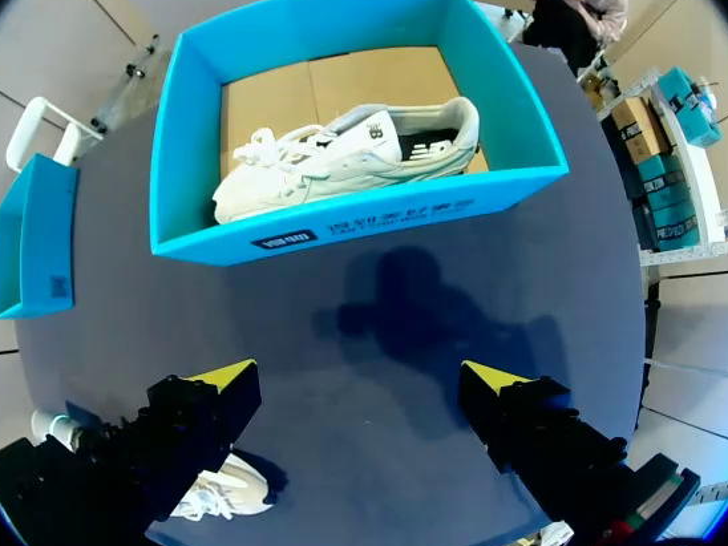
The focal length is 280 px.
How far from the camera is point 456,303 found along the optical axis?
32.2 centimetres

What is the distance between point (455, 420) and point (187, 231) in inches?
15.13

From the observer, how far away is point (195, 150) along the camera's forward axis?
0.262 m

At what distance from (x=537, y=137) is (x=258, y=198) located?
283 millimetres

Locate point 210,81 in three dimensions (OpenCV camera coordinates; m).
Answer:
(-0.223, -0.276, 0.290)

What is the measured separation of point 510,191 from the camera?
0.230 m

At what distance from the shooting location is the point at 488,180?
0.189m

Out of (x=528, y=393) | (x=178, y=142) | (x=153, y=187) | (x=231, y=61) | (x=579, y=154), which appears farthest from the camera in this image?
(x=579, y=154)

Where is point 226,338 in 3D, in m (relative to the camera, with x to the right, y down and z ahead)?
(-0.176, 0.085, 0.321)

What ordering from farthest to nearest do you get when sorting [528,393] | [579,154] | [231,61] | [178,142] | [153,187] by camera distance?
[579,154]
[231,61]
[178,142]
[153,187]
[528,393]

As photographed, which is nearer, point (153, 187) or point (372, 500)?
point (153, 187)

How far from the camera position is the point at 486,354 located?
0.319m

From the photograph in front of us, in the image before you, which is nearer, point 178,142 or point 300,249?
point 178,142

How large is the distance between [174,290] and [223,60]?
339mm

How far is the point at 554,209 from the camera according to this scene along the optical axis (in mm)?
326

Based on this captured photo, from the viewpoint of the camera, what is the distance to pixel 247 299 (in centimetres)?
32.3

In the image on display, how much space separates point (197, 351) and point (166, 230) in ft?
0.634

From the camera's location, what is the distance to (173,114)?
0.690 ft

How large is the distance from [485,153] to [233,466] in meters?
0.538

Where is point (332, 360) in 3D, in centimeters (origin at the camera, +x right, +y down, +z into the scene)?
(-3.7, 10.4, 32.0)

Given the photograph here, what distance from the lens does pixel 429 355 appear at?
0.320 m

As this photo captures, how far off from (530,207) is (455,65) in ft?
0.769

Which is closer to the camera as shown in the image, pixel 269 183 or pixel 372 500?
pixel 269 183
